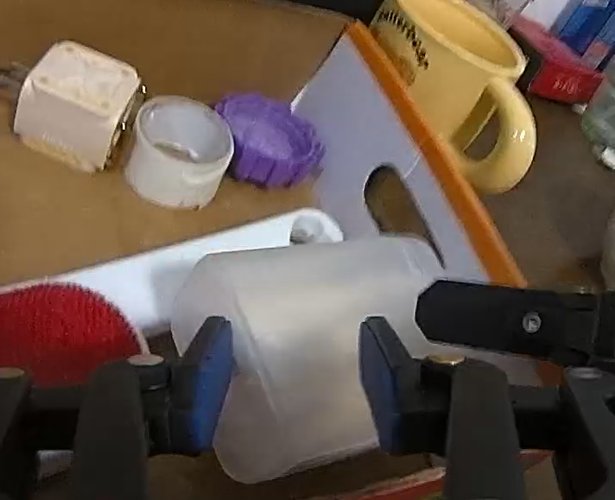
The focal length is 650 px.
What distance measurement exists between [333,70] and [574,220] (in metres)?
0.22

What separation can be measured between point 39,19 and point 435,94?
21.7 cm

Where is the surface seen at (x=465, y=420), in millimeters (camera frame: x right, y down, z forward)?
(22, 24, 85)

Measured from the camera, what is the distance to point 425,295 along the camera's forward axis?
158 mm

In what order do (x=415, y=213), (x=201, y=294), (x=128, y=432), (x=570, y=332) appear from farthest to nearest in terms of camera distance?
1. (x=415, y=213)
2. (x=201, y=294)
3. (x=570, y=332)
4. (x=128, y=432)

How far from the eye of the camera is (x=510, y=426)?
0.08m

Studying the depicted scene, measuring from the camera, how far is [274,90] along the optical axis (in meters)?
0.33

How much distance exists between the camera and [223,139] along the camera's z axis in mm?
277

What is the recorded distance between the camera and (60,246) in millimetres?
231

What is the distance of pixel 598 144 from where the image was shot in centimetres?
55.7

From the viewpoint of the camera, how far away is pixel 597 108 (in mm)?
556

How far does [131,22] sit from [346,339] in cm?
18.8

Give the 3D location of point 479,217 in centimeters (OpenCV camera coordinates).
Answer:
(6.4, -1.1, 23.6)

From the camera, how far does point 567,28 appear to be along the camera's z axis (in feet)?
2.02

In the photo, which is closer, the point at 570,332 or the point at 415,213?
the point at 570,332

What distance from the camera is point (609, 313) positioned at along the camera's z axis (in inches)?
4.73

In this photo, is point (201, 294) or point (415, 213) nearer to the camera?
point (201, 294)

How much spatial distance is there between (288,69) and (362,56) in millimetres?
41

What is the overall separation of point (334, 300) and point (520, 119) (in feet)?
0.71

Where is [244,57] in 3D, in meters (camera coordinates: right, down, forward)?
(-0.031, -0.095, 0.308)

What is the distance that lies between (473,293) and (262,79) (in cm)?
20.8

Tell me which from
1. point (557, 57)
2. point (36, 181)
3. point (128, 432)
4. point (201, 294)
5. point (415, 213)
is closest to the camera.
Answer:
point (128, 432)

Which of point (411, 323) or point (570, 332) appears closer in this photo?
point (570, 332)
